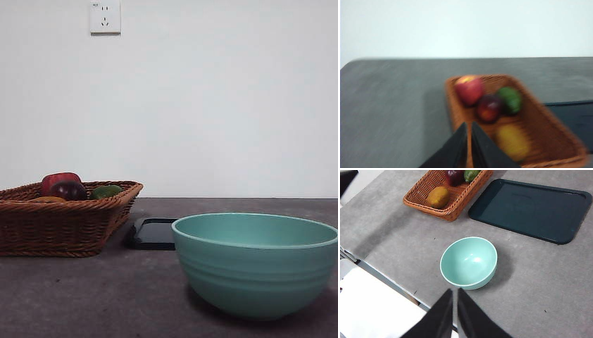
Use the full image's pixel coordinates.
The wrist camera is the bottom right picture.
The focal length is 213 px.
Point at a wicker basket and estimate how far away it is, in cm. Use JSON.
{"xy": [422, 196], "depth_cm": 67.0}
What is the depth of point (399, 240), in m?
0.616
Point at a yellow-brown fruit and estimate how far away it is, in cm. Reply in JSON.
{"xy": [438, 197], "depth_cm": 59.4}
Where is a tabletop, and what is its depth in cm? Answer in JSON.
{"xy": [544, 273], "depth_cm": 42.1}
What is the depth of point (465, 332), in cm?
9.1
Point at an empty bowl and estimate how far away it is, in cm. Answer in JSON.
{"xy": [469, 263], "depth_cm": 48.0}
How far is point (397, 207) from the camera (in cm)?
72.3
